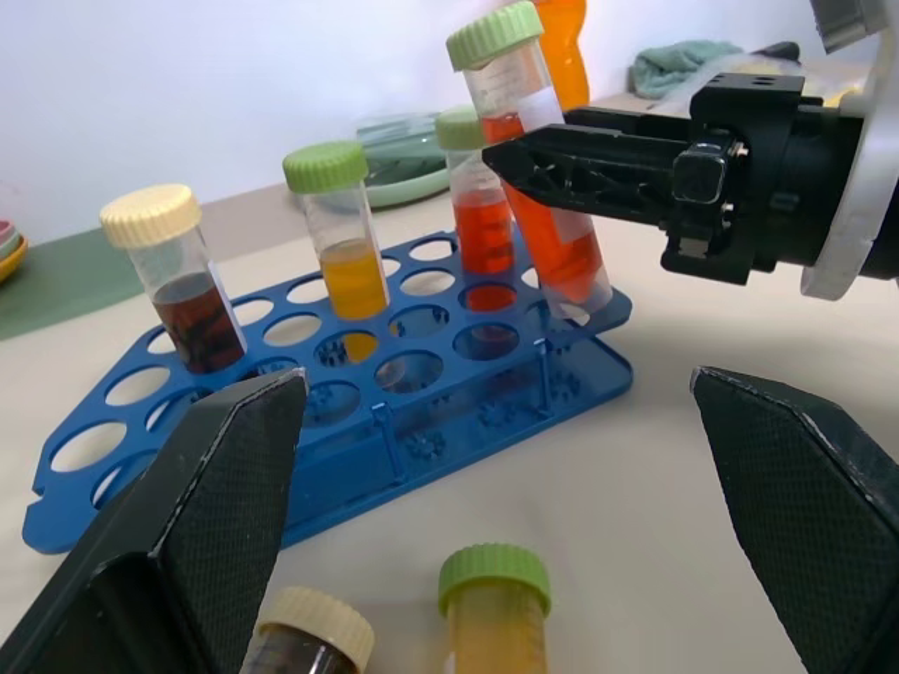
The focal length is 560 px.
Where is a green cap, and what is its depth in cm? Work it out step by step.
Pixel: (492, 560)
Edge pixels: (440, 579), (548, 579)
Size in the image = 548 - 440 = 108 px
Real size ≈ 3.2 cm
Distance = focal length × real size / size in the image = 560 × 3.2 / 108 = 16.6 cm
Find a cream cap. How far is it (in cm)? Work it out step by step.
Pixel: (158, 214)
Edge pixels: (105, 231), (196, 201)
Size in the image = √((196 - 105)² + (231 - 201)²) = 96 px
Real size ≈ 3.3 cm
Distance = focal length × real size / size in the image = 560 × 3.3 / 96 = 19.2 cm
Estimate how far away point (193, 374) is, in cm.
24.3
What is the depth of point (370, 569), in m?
0.201
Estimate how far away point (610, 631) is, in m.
0.169
